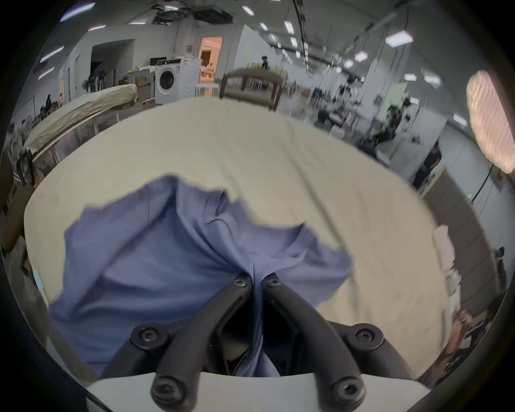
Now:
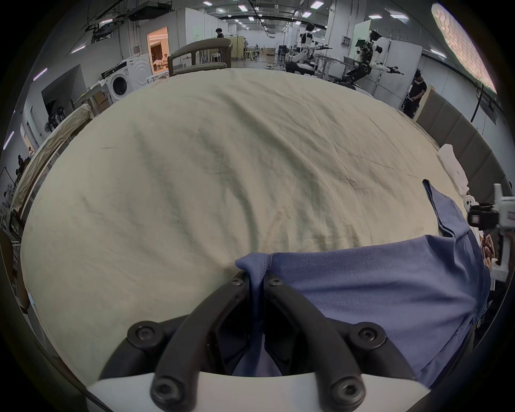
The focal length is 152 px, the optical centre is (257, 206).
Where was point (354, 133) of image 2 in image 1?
[376, 228]
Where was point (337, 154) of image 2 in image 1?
[365, 248]
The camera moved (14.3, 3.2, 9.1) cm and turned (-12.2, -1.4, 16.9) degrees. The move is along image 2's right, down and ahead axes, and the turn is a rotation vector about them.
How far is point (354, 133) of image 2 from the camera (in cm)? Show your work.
Same point in image 1: (376, 228)
Lens distortion: too large to triangulate
Depth ≈ 23.1 cm
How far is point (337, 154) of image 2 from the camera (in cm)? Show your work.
Same point in image 1: (365, 248)
Lens distortion: too large to triangulate
Depth ≈ 18.3 cm
